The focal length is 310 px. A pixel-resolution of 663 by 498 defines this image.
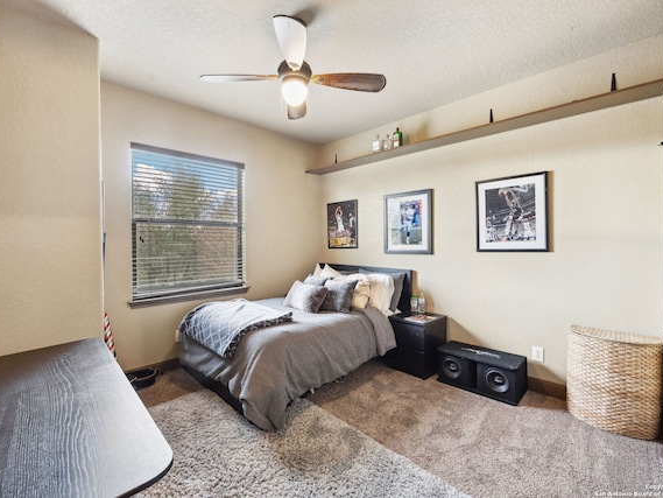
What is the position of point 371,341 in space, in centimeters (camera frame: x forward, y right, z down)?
(291, 36, 86)

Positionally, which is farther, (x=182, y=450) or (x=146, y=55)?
(x=146, y=55)

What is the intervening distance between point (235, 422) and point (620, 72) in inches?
148

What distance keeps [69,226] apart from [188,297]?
1.54 metres

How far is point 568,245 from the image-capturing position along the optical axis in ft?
8.37

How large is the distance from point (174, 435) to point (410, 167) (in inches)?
129

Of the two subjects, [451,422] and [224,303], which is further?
[224,303]

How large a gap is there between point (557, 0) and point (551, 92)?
92 cm

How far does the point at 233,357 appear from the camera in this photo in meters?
2.30

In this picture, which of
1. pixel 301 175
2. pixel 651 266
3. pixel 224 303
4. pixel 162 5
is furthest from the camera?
pixel 301 175

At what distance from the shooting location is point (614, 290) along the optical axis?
7.79 ft

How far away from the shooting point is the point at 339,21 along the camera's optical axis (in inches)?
77.2

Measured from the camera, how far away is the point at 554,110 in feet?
7.79

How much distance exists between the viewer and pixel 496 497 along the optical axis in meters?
1.60

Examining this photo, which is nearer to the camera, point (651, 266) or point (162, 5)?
point (162, 5)

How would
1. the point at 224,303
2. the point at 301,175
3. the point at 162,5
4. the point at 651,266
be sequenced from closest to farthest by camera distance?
1. the point at 162,5
2. the point at 651,266
3. the point at 224,303
4. the point at 301,175

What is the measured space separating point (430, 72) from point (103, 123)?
284 cm

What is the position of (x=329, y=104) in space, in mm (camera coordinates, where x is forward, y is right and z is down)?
(3154, -32, -1466)

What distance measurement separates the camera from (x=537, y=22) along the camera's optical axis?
2.03 metres

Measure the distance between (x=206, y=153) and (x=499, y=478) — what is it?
11.8 feet

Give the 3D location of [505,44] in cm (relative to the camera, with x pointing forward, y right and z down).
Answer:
(225, 122, -145)

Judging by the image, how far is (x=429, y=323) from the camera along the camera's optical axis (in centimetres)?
301

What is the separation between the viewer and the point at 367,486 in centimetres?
166
